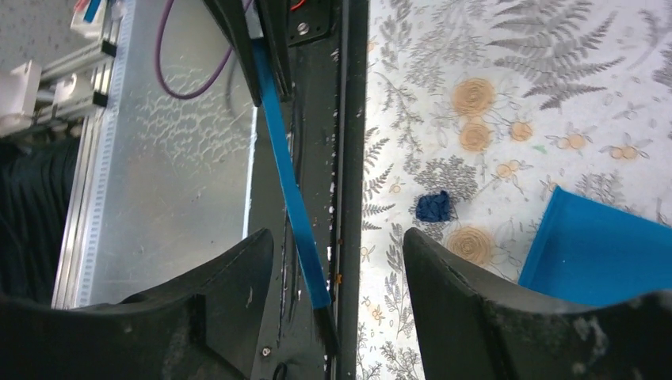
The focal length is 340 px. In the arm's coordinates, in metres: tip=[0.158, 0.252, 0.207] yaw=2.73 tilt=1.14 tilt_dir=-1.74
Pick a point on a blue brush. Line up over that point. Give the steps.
Blue brush: pixel (309, 259)
Where the gripper would land: (438, 252)
Error right in the picture ≈ -0.012 m
Error up in the picture ≈ -0.011 m
Picture right, in the arm's axes = (cos(yaw), sin(yaw)) = (cos(2.73), sin(2.73)) = (-0.916, 0.400)
Picture up, in the arm's axes = (-sin(yaw), cos(yaw)) = (-0.400, -0.916)
Move = error right × picture right + error up × picture up = -0.012 × (-0.916, 0.400) + (-0.011) × (-0.400, -0.916) = (0.015, 0.005) m
Target = tip + move = (0.158, 0.252) + (0.015, 0.005) = (0.173, 0.257) m
Distance to move = √(0.015² + 0.005²) = 0.016 m
Lined up before the move (within 0.02 m)? 0.016 < 0.02, so yes
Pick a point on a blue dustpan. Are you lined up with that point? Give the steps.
Blue dustpan: pixel (598, 261)
Where the gripper would land: (438, 252)
Error right in the picture ≈ 0.124 m
Error up in the picture ≈ -0.010 m
Picture right, in the arm's axes = (cos(yaw), sin(yaw)) = (cos(2.73), sin(2.73)) = (-0.916, 0.400)
Picture up, in the arm's axes = (-sin(yaw), cos(yaw)) = (-0.400, -0.916)
Move = error right × picture right + error up × picture up = 0.124 × (-0.916, 0.400) + (-0.010) × (-0.400, -0.916) = (-0.110, 0.059) m
Target = tip + move = (0.158, 0.252) + (-0.110, 0.059) = (0.048, 0.311) m
Distance to move = √((-0.110)² + 0.059²) = 0.125 m
Lined up (within 0.02 m)? 0.125 ≥ 0.02, so no
